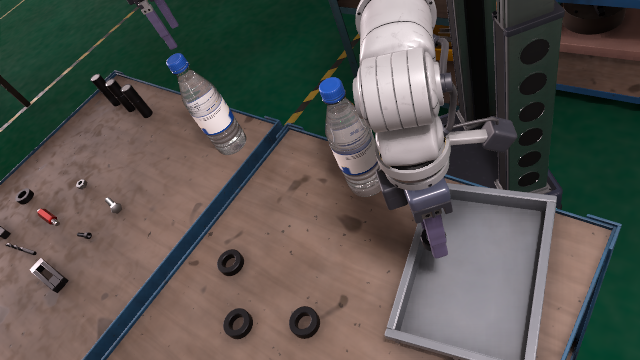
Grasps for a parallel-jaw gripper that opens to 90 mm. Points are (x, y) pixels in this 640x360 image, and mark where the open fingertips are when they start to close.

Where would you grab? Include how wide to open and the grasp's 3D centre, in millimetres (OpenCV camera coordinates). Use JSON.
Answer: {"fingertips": [[15, 208], [36, 187]], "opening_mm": 59, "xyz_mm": [-649, 39, 1035]}

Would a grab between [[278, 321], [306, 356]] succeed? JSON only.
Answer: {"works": false, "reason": "slips"}

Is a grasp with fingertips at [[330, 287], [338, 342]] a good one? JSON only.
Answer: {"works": false, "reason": "misses"}

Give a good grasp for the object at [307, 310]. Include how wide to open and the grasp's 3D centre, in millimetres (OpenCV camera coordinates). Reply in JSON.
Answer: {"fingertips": [[289, 340], [322, 307]], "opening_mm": 63, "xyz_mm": [-20, 200, 650]}

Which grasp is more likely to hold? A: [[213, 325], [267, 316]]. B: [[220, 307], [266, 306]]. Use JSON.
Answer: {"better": "A", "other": "slips"}

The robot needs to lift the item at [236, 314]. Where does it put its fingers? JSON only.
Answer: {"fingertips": [[225, 343], [254, 307]]}

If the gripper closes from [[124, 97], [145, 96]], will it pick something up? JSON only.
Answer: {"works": true}

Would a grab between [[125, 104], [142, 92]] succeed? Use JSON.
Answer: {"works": true}

